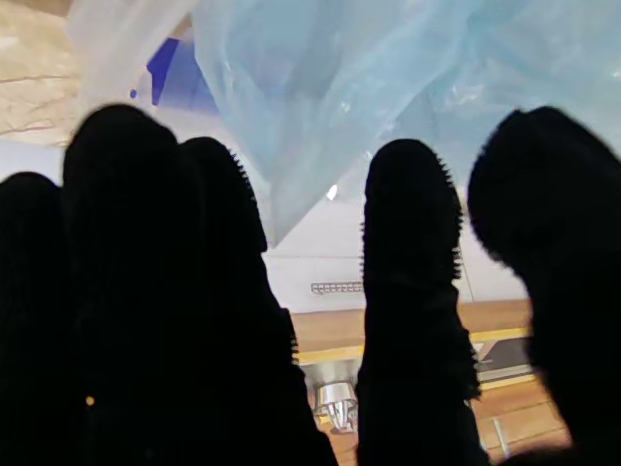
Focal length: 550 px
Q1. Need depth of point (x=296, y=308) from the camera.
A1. Somewhere near 474 millimeters.

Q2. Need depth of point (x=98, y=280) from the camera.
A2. Somewhere near 75 millimeters.

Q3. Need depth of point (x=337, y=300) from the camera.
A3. Somewhere near 506 millimeters.

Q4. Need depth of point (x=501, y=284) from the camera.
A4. Somewhere near 687 millimeters.

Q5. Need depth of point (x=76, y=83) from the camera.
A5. Somewhere near 264 millimeters.

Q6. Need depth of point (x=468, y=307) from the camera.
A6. Somewhere near 632 millimeters.

